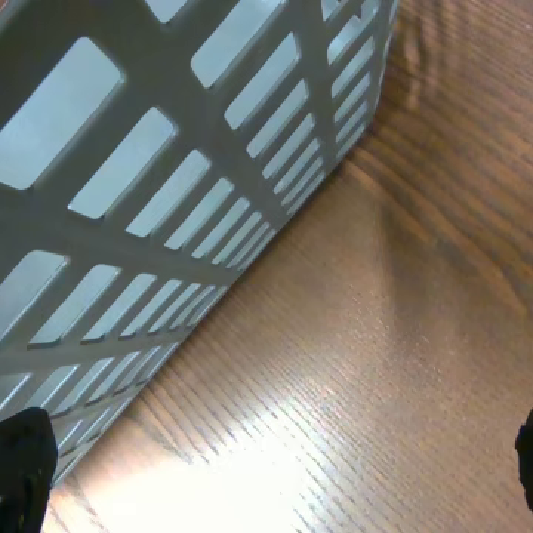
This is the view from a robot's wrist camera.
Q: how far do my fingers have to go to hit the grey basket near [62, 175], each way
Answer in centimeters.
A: left by 4.1 cm / up by 4.7 cm / forward by 2.0 cm
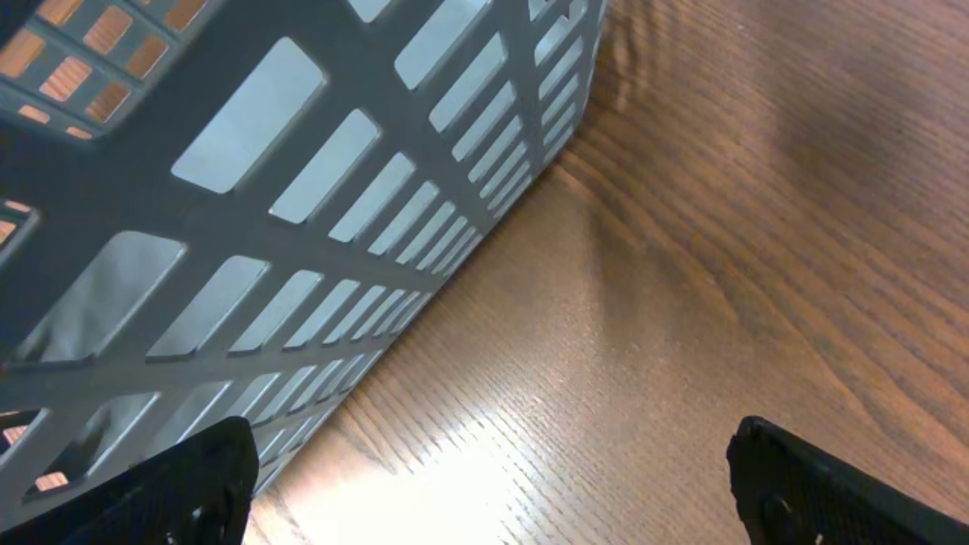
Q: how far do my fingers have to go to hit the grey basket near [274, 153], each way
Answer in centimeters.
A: left by 3.4 cm / up by 5.5 cm / forward by 1.0 cm
